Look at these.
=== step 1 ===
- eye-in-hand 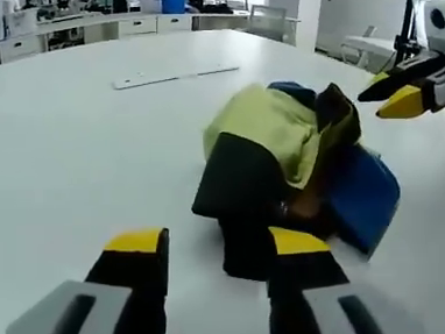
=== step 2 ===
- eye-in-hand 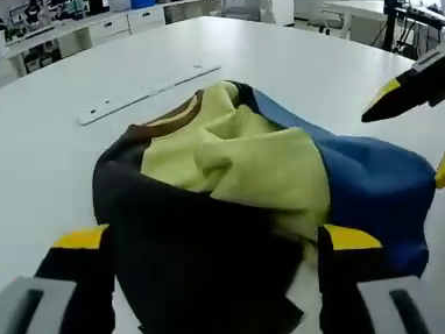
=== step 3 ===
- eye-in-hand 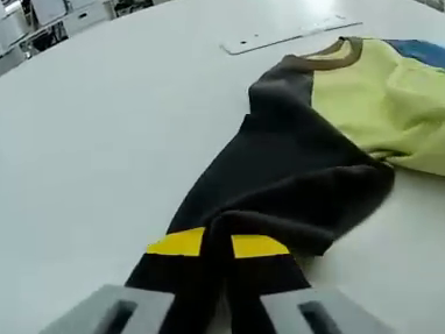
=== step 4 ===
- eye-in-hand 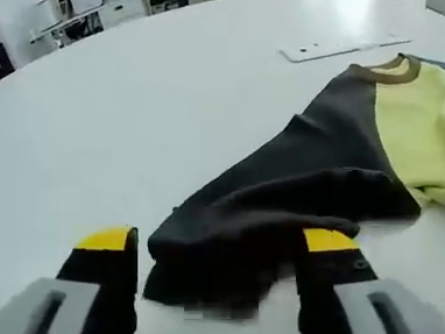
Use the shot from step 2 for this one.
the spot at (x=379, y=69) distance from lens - 0.435m
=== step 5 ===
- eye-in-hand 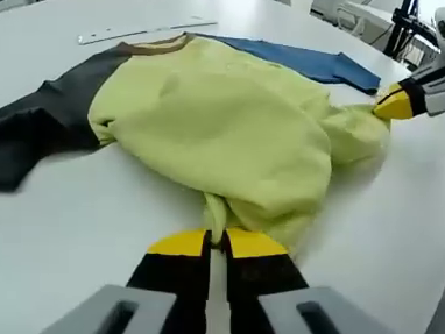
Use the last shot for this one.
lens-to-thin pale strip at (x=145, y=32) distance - 0.382m
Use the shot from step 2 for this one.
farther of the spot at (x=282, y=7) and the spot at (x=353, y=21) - the spot at (x=282, y=7)
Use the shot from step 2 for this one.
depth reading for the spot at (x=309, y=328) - 0.129m
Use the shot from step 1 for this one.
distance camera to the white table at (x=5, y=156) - 0.223m
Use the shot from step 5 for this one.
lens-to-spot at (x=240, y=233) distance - 0.116m
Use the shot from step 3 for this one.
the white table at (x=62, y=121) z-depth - 0.283m
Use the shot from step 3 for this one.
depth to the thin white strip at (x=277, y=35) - 0.346m
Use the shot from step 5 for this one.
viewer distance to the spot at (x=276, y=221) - 0.136m
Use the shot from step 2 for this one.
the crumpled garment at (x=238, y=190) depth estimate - 0.157m
